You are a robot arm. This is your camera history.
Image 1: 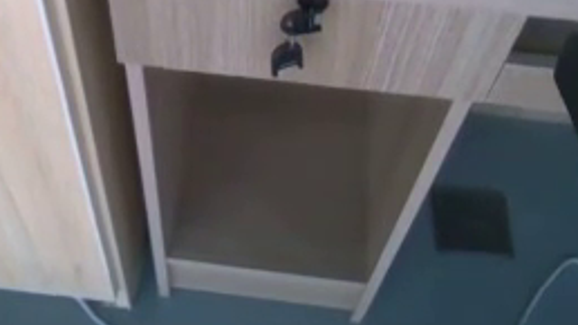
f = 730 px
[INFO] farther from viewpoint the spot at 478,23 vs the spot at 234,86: the spot at 234,86
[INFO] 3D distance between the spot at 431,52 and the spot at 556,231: 68.9 cm
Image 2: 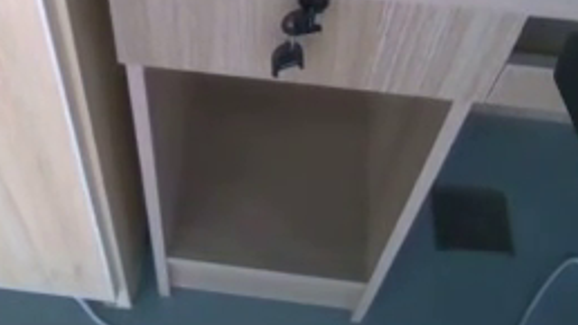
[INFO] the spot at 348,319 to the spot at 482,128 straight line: 40.2 cm
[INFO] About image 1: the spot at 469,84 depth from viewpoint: 56.2 cm
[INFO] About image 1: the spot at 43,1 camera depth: 46.8 cm
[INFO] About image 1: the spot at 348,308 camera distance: 100.6 cm
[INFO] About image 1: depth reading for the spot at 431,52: 53.1 cm
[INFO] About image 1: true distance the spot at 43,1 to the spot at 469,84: 30.9 cm
